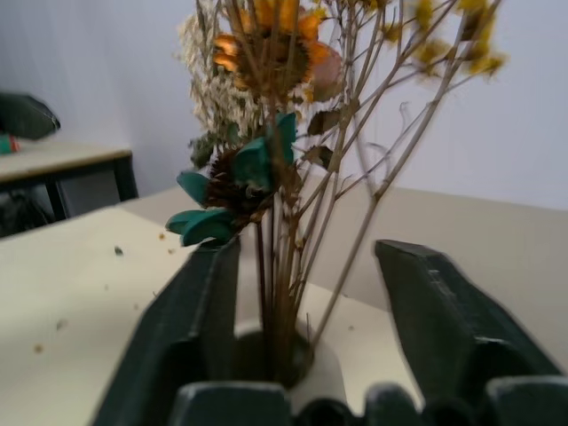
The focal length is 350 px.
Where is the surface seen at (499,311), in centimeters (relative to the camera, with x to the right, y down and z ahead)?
(4.2, 1.9, 6.6)

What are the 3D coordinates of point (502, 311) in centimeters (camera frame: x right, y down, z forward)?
(4.3, 1.9, 6.7)

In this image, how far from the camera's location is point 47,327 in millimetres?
365

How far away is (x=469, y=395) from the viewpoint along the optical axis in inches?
2.66

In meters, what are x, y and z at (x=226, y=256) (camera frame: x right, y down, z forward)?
(-0.013, 0.010, 0.082)

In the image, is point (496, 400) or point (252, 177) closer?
point (496, 400)

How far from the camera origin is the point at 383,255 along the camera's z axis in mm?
100

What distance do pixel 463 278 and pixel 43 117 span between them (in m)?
0.220

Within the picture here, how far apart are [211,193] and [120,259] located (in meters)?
0.435

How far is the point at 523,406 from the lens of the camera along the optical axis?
0.052 meters

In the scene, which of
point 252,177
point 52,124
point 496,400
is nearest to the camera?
point 496,400

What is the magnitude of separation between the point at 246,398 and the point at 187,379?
17 millimetres

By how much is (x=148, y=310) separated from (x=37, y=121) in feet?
0.603

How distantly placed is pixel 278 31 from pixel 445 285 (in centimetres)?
12.6

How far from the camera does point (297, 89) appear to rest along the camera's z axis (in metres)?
0.175

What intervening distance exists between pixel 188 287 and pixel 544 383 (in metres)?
0.063

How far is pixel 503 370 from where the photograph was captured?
65mm

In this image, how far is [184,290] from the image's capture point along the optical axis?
2.68 inches

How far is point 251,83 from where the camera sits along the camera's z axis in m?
0.166

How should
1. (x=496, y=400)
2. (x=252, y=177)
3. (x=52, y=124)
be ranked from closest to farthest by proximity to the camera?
(x=496, y=400) → (x=252, y=177) → (x=52, y=124)

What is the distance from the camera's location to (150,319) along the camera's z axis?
0.215 feet

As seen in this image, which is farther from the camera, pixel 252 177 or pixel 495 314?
pixel 252 177

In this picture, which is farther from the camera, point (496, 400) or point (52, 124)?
point (52, 124)
